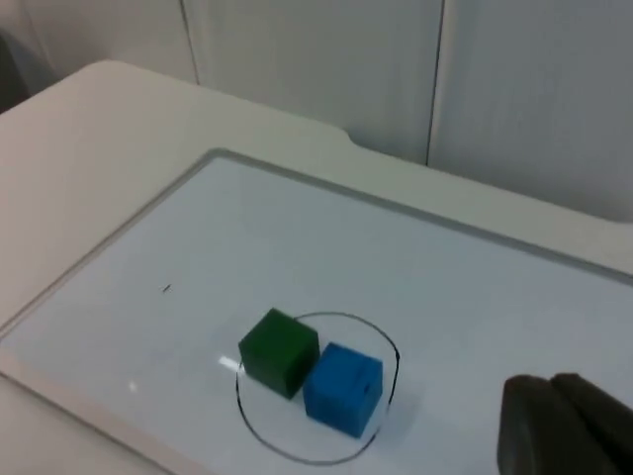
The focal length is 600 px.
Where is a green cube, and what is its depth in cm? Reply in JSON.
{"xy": [280, 348], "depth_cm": 50.6}
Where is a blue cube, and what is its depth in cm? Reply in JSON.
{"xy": [343, 383], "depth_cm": 47.5}
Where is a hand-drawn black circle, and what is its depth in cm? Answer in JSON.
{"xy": [264, 442], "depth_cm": 50.0}
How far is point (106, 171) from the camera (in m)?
0.793
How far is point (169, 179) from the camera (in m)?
0.774
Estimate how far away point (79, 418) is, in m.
0.532
